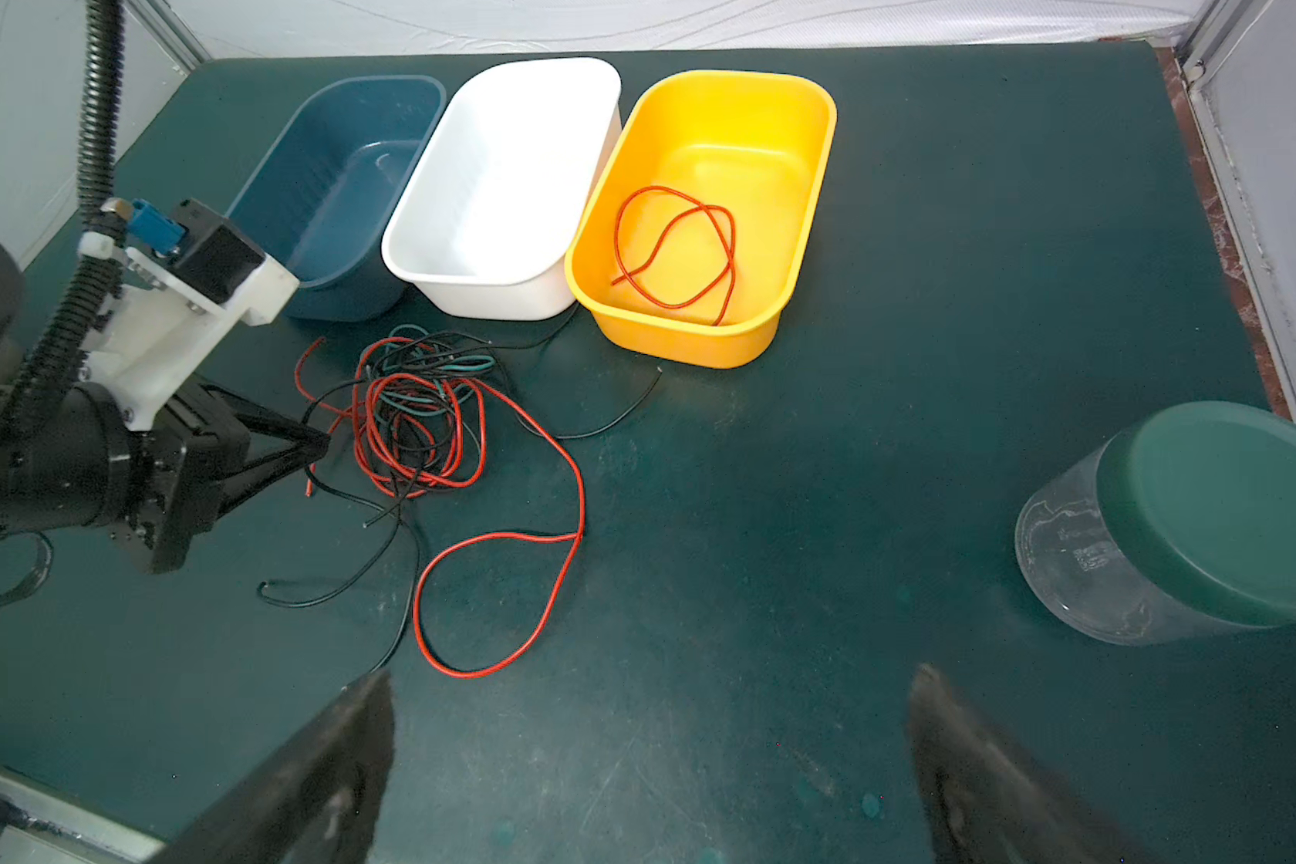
Ignore everything else; how wide is the yellow plastic tub at pixel (x=725, y=136)?
=> Roughly 6.8 in.
What depth does the camera see the white tub at pixel (x=488, y=213) at?
=> It's roughly 19.7 in from the lens.
I'm trying to figure out if the yellow plastic tub at pixel (x=725, y=136) or the green-lidded jar is closer to the camera. Which?
=> That would be the green-lidded jar.
Compute the depth of the blue tub at pixel (x=318, y=197) in camera coordinates.
=> I'd estimate 21.1 in.
